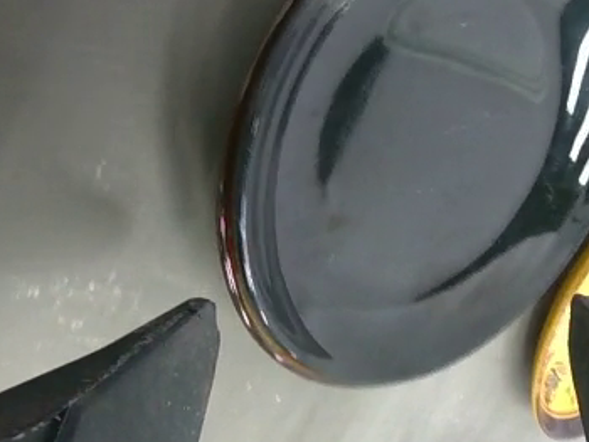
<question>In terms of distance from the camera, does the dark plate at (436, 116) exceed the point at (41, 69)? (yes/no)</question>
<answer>yes</answer>
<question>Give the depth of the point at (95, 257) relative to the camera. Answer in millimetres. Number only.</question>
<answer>164</answer>
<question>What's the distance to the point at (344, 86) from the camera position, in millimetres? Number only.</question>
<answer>168</answer>
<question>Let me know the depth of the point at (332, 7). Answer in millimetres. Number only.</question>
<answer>154</answer>
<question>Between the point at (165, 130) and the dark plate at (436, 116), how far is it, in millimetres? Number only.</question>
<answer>79</answer>
